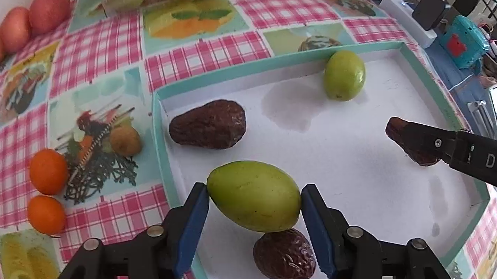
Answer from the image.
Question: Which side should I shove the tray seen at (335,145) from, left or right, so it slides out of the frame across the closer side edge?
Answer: left

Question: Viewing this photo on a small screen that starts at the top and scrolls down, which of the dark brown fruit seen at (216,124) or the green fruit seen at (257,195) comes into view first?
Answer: the dark brown fruit

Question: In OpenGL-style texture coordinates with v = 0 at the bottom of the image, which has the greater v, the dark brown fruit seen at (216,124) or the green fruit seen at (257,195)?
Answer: the dark brown fruit

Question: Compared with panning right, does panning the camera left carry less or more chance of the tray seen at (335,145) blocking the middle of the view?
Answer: less

